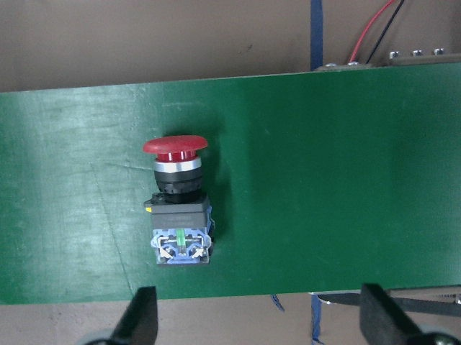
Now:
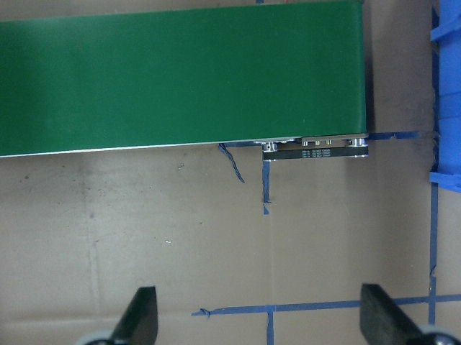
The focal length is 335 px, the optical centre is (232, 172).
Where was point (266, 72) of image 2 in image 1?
[334, 179]
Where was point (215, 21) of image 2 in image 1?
[247, 95]
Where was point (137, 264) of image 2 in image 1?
out of view
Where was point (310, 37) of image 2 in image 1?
[413, 120]
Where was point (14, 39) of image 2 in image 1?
out of view
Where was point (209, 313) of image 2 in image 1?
out of view
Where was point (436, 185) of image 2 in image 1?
out of view
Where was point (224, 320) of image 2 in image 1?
out of view
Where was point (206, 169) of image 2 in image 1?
hidden
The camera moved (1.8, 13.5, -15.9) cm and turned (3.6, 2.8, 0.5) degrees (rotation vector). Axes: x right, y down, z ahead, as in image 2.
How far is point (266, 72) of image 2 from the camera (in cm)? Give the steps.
In image 1: (334, 179)
Lens distortion: small
Corrected for the turn = (334, 179) rotated by (-3.6, -2.8, -0.5) degrees = (317, 199)
Disparity in y = 199 − 72 = 127 px
Pixels from centre = 199 − 172 = 27 px
Depth = (focal length × move down − pixels from centre × move ahead) / disparity = (335 × 13.5 − 27 × (-15.9)) / 127 = (4522.5 − (-429.3)) / 127 = 4951.8 / 127 = 39.0 cm
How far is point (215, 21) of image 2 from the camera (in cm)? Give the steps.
In image 1: (247, 95)
Lens distortion: small
Corrected for the turn = (247, 95) rotated by (-3.6, -2.8, -0.5) degrees = (230, 117)
Disparity in y = 117 − 21 = 96 px
Pixels from centre = 117 − 172 = -55 px
Depth = (focal length × move down − pixels from centre × move ahead) / disparity = (335 × 13.5 − (-55) × (-15.9)) / 96 = (4522.5 − 874.5) / 96 = 3648 / 96 = 38.0 cm
